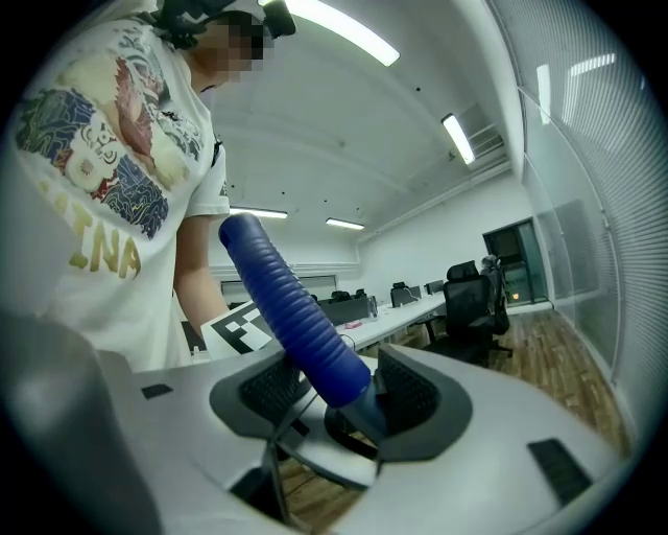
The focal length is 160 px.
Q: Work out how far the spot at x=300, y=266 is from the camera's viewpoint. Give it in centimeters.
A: 454.7 centimeters
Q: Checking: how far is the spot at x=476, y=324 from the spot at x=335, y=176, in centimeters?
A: 341.8 centimeters
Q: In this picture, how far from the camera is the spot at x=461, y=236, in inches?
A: 122.1 inches
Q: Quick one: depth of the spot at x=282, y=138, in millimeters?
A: 2030 millimeters
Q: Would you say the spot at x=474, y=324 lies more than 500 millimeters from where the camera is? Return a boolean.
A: True
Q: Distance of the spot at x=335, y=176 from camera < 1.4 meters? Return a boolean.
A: False
